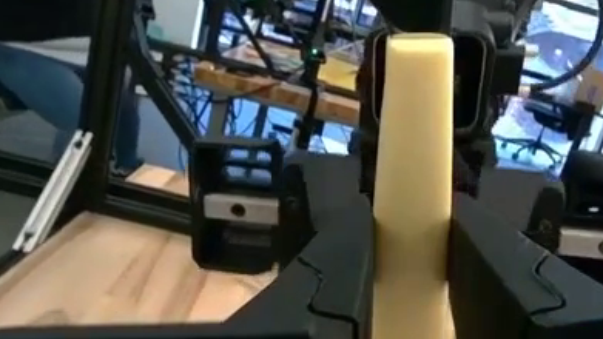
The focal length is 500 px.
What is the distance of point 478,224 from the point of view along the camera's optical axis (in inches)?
3.33

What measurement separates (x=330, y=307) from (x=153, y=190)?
0.70 metres

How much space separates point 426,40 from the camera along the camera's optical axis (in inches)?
3.63

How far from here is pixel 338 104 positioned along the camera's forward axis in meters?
1.64

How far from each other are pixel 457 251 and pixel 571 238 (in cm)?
11.3

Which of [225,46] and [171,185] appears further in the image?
[225,46]

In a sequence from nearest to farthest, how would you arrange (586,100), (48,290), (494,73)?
1. (494,73)
2. (48,290)
3. (586,100)

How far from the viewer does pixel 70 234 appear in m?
0.63

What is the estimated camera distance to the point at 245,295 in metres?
0.59

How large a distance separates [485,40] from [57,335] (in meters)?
0.16

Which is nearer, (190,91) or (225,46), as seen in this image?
(190,91)

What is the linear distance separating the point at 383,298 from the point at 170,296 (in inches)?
19.82

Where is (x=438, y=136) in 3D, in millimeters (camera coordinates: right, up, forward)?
(26, 6, 92)

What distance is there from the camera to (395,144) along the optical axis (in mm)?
93

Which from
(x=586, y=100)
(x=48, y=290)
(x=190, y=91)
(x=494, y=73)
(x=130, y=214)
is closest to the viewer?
(x=494, y=73)

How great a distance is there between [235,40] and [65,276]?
165.3 cm

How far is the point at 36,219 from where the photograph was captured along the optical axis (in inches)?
23.74

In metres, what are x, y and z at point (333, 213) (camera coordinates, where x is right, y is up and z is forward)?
(0.011, -0.014, 0.165)

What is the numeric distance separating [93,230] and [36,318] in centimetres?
16.6

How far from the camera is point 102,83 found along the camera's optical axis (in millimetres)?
630

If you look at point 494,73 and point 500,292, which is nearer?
point 500,292

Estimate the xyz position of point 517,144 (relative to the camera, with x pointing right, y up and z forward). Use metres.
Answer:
(1.835, 0.213, 4.064)

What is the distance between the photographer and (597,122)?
404.3cm
